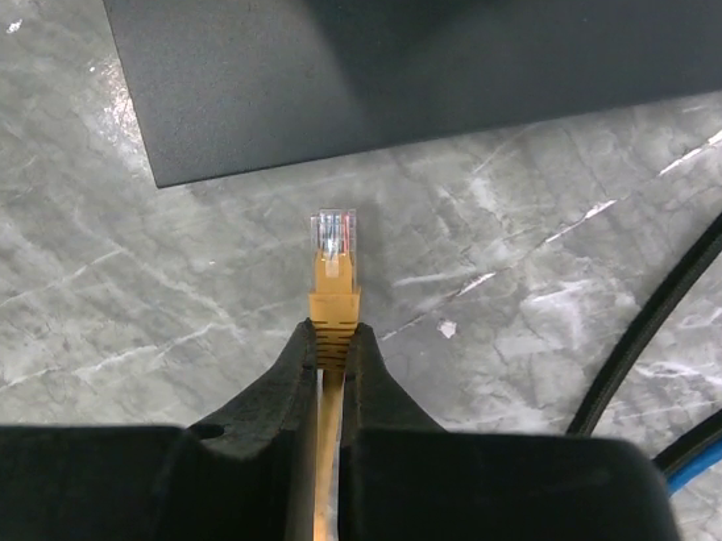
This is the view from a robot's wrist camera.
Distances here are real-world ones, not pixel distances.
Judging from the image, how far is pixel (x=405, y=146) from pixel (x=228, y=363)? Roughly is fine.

I get 8cm.

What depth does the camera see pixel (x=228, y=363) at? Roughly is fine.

It's 16cm away.

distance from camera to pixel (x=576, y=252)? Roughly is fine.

I'd estimate 16cm.

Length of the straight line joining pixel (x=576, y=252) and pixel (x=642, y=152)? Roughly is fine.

That's roughly 3cm.

